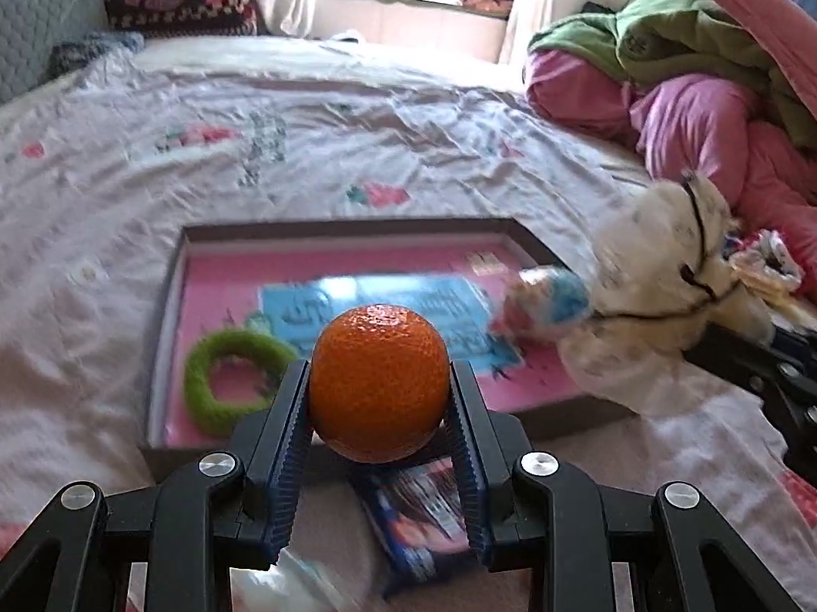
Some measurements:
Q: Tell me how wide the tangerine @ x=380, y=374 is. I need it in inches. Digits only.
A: 1.2
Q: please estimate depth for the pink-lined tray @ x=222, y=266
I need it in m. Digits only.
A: 0.370
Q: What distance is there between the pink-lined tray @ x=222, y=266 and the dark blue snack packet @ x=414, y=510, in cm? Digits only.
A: 25.4
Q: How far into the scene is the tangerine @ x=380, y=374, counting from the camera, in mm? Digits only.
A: 101
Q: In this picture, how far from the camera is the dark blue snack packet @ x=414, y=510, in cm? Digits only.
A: 18.6
